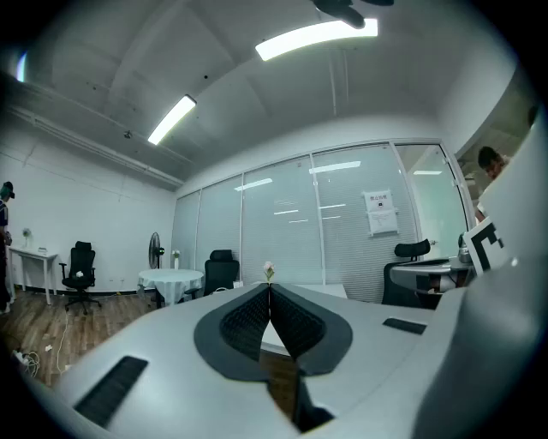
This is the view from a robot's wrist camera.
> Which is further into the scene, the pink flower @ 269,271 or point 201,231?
Point 201,231 lies farther out.
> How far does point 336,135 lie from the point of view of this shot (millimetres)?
Its depth is about 1517 mm.
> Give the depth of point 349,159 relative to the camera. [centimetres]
Approximately 139.6 cm.
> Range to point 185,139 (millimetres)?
I'd say 2500 mm.
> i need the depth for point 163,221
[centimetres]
266.3 cm from the camera.
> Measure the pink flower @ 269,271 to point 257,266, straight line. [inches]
Roughly 21.5 in.
